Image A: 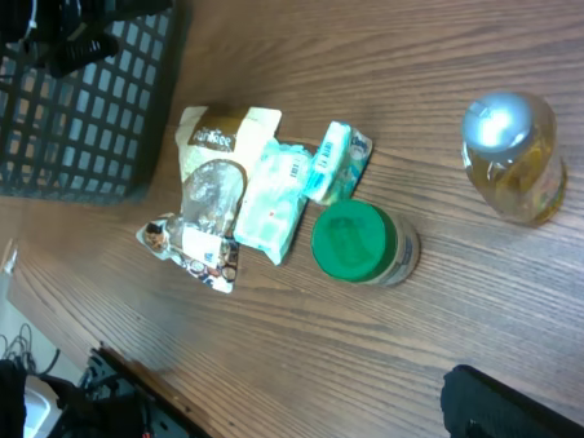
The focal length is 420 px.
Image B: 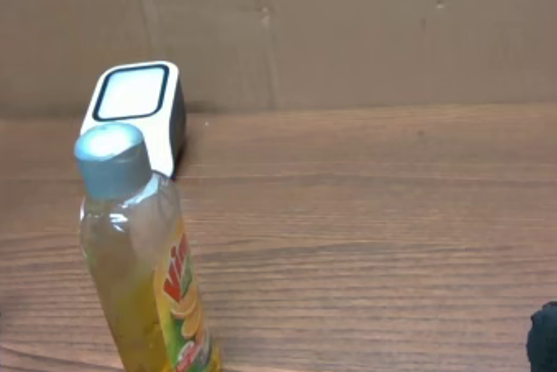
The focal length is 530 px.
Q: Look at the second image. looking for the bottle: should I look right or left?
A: Left.
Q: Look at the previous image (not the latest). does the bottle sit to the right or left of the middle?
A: Right.
